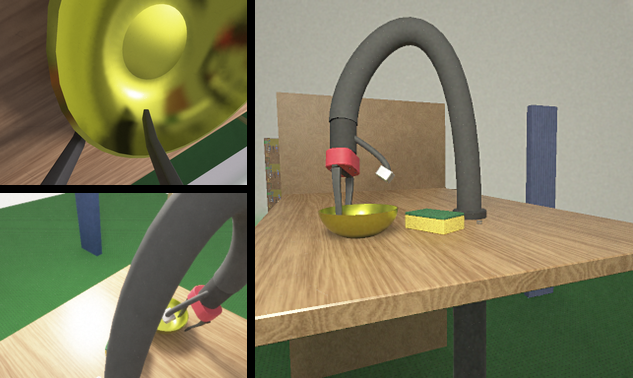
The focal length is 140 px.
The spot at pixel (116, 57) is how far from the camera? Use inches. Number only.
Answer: 4.2
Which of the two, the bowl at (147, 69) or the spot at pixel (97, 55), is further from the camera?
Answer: bowl at (147, 69)
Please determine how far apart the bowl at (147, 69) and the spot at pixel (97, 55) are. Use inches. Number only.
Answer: 2.0
